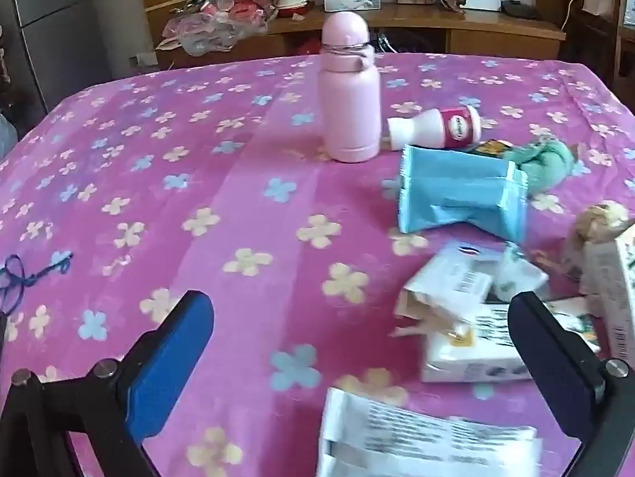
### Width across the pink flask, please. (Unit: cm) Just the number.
6.6

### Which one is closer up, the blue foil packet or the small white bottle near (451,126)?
blue foil packet

